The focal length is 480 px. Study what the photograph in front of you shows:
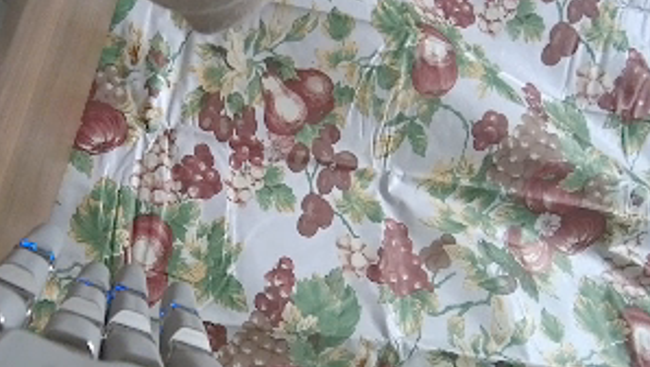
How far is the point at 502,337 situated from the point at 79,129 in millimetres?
535

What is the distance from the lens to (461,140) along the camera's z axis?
655mm

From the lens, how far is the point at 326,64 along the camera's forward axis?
2.016ft

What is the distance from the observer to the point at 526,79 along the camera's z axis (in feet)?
2.410

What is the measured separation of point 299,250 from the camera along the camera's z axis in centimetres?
56.5

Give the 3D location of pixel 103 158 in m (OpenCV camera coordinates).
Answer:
(-0.248, -0.027, 0.508)

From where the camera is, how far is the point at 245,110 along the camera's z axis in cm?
58.9

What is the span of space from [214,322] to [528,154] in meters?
0.428

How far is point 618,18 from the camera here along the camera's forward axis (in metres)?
0.781

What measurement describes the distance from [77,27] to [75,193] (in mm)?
164

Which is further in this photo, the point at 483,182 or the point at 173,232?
the point at 483,182

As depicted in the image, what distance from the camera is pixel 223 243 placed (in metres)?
0.530

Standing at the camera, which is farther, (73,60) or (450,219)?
(450,219)

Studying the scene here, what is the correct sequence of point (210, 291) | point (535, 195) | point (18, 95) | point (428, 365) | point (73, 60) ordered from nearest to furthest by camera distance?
point (18, 95)
point (73, 60)
point (210, 291)
point (428, 365)
point (535, 195)

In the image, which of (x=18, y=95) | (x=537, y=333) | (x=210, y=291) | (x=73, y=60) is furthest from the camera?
(x=537, y=333)

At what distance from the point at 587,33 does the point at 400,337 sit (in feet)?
1.539

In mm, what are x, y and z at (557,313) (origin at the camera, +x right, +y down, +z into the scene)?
(272, 151, 655)

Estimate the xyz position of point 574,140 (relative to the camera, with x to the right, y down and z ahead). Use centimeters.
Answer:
(29.8, -4.3, 69.9)

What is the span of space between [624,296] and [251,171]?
0.499 metres

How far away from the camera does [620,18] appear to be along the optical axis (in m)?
0.783

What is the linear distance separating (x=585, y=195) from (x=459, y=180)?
0.506ft

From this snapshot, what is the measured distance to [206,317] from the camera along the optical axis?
496mm

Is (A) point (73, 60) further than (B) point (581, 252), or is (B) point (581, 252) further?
(B) point (581, 252)
